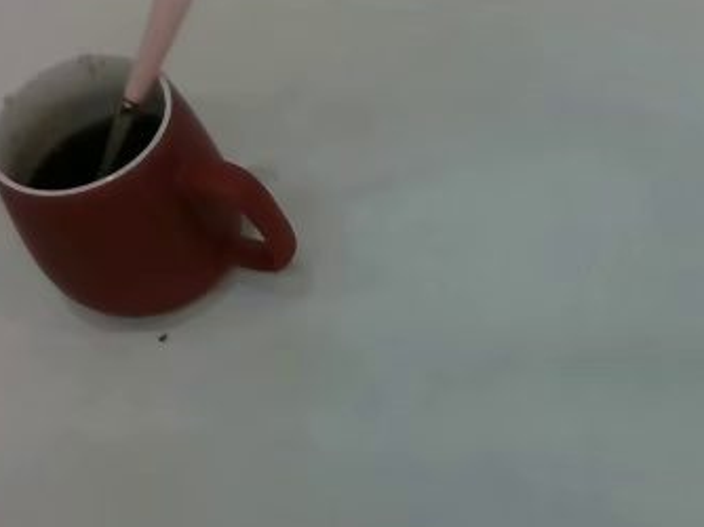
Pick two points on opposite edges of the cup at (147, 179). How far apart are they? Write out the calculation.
Physical size: about 9.6 cm
Opposite edges: (44, 272), (203, 130)
Size in pixels = sqrt((203 - 44)^2 + (272 - 130)^2) = 213 px
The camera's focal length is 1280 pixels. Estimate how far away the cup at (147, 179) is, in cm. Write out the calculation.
Distance from the camera = focal length * physical size / size in pixels = 1280 * 9.6 / 213 = 57.7 cm
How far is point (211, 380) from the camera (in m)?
0.570
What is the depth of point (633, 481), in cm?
53.0
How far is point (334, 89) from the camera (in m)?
0.652
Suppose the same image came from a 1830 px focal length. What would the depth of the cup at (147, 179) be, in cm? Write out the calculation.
Distance from the camera = focal length * physical size / size in pixels = 1830 * 9.6 / 213 = 82.5 cm
